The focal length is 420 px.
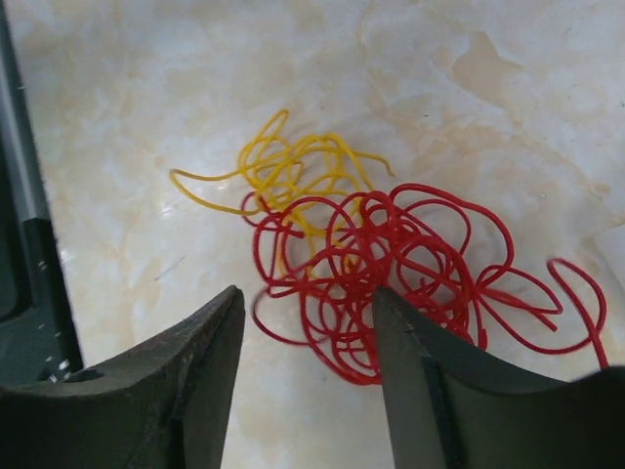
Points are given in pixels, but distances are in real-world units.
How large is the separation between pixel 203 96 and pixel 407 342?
18.7 cm

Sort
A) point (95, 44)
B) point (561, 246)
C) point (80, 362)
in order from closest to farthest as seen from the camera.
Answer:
point (561, 246) → point (80, 362) → point (95, 44)

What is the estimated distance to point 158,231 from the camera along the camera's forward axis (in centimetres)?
22.4

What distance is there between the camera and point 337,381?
0.197 metres

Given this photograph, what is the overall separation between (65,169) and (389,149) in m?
0.179

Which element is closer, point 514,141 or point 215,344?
point 215,344

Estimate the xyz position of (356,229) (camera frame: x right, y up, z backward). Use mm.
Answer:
(21, 3, -200)

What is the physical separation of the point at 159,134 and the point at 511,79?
0.604 feet

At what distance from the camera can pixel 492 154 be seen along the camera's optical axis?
0.200 meters

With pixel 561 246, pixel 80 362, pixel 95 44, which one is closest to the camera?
pixel 561 246

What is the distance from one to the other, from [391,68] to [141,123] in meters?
0.138

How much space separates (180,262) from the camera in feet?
0.719

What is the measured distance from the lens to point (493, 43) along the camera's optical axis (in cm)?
20.8

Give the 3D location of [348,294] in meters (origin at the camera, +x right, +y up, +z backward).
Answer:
(0.017, -0.028, -0.199)

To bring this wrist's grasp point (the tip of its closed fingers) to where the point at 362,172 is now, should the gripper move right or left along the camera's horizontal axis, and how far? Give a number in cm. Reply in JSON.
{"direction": "right", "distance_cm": 2.6}

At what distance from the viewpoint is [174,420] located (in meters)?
0.073

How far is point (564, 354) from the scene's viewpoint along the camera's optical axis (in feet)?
0.598

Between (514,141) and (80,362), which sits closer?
(514,141)

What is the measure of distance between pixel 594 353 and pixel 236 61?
0.741ft

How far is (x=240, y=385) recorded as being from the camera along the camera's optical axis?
205 mm

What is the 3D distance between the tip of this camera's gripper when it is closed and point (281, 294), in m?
0.061

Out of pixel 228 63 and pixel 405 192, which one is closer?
pixel 405 192

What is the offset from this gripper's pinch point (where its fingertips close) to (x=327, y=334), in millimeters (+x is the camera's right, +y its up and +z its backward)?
(8, -26, -52)

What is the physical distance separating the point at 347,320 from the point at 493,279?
0.070m

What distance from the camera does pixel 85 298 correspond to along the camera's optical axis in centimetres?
22.5

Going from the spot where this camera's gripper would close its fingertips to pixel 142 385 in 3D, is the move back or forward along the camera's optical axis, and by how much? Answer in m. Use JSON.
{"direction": "back", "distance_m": 0.082}

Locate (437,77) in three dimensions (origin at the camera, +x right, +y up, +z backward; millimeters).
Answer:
(63, 79, -210)
